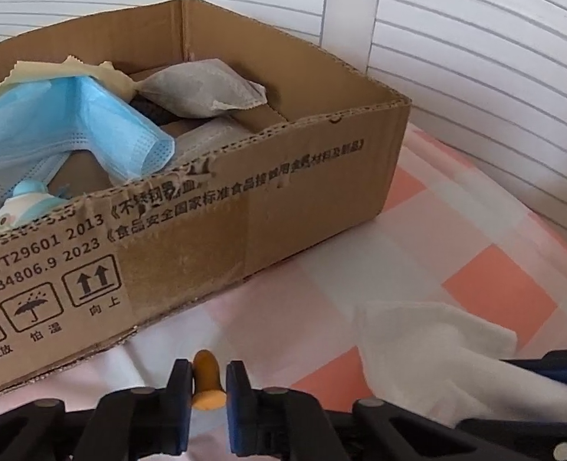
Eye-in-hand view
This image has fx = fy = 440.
real distance the grey pouch at (204,91) to pixel (222,455) = 19.7 centimeters
farther from viewpoint pixel (380,38) vs the blue face mask at (74,130) = pixel (380,38)
pixel (327,7) camera range = 39.0 centimeters
closer to viewer pixel (79,327) vs the grey pouch at (204,91) = pixel (79,327)
